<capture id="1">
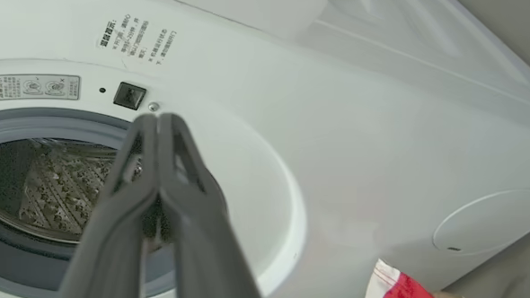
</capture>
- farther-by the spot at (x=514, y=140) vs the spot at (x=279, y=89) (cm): 9.4
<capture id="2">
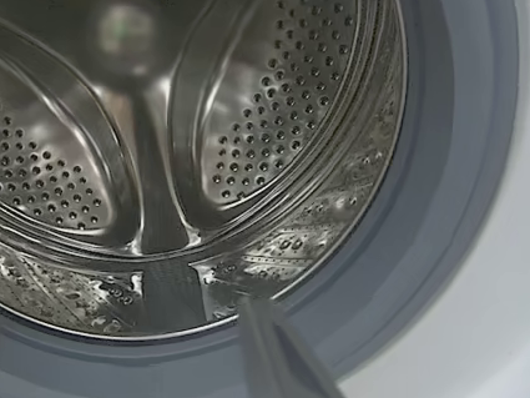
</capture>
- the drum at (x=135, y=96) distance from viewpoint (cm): 65.1
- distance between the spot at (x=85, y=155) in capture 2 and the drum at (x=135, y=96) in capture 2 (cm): 8.7
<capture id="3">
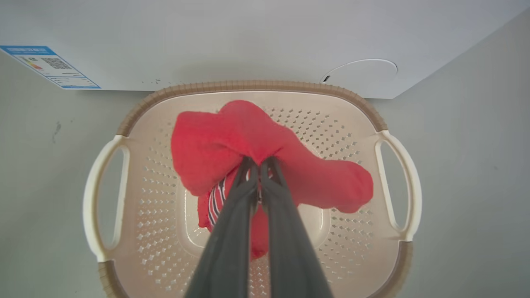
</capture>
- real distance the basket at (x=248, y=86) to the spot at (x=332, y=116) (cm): 12.0
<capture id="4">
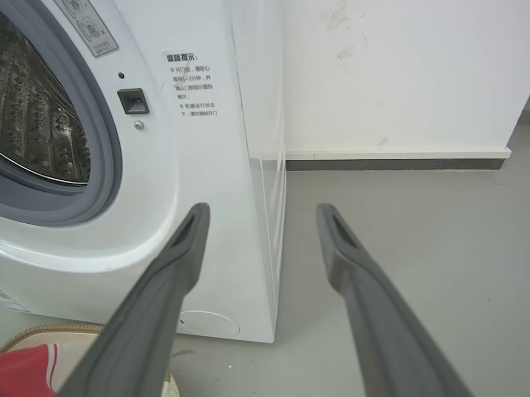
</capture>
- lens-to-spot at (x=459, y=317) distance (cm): 53.5
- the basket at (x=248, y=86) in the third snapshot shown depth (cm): 24.6
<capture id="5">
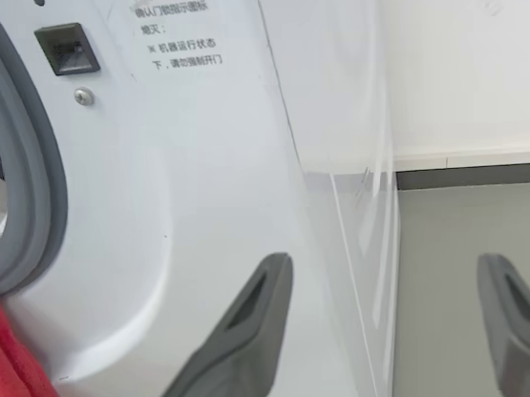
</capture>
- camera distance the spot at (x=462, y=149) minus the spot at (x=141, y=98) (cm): 61.0
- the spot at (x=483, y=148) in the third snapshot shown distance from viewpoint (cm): 41.0
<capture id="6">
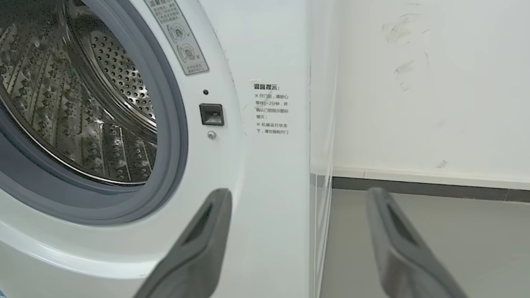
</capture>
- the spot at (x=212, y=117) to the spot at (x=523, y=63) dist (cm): 78.7
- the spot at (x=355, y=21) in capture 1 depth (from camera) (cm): 43.2
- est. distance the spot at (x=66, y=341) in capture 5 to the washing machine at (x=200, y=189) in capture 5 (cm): 22.8
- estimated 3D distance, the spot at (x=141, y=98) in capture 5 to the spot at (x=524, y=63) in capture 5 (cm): 70.7
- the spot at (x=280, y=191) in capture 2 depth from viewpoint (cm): 72.2
